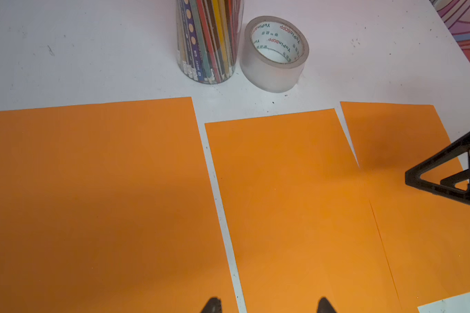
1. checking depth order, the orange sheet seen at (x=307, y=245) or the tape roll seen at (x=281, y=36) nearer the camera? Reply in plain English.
Out of the orange sheet seen at (x=307, y=245) and the tape roll seen at (x=281, y=36), closest to the camera is the orange sheet.
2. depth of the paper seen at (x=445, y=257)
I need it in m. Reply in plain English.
From the viewpoint of this photo, the paper seen at (x=445, y=257) is 0.33 m away.
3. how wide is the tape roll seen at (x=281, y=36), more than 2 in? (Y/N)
Y.
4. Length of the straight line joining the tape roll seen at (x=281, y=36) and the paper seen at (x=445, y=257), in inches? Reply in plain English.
Measured point to point, the tape roll seen at (x=281, y=36) and the paper seen at (x=445, y=257) are 15 in apart.
